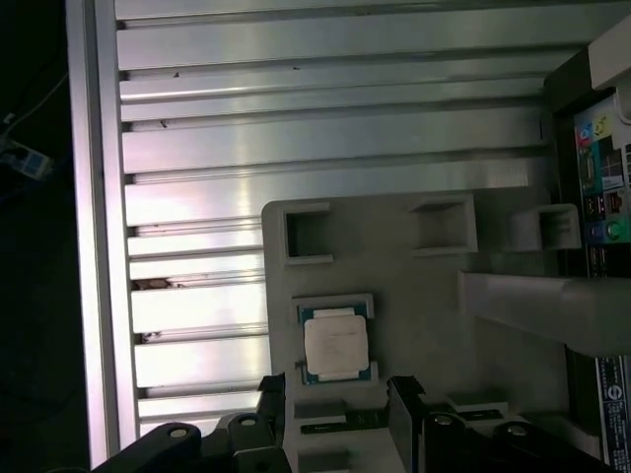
Prompt: Quick one: depth of the surface at (245, 381)?
a. 49.9 cm
b. 28.5 cm
Response: b.

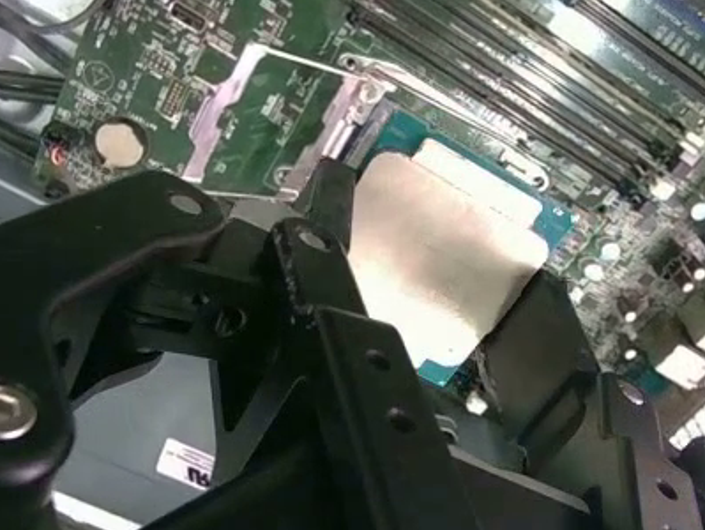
Prompt: Quick one: depth of the surface at (27, 156)?
a. 22.0 cm
b. 14.9 cm
c. 32.6 cm
d. 48.3 cm
Response: c.

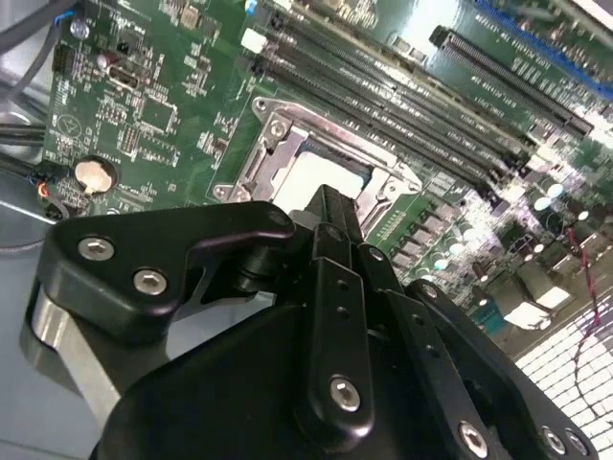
Prompt: Quick one: depth of the surface at (370, 46)?
a. 9.8 cm
b. 30.6 cm
c. 17.3 cm
Response: c.

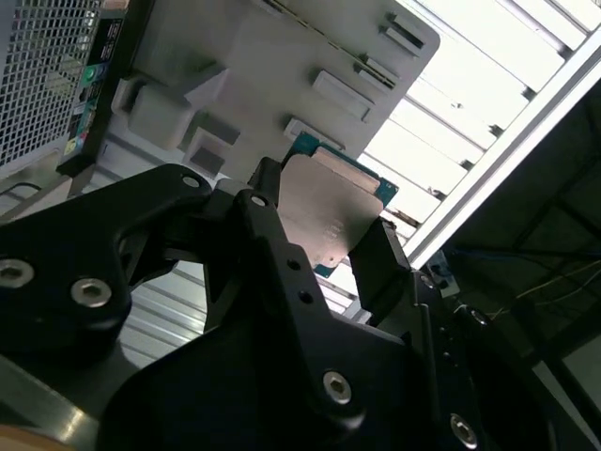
Prompt: Quick one: depth of the surface at (566, 431)?
a. 8.0 cm
b. 12.7 cm
Response: a.

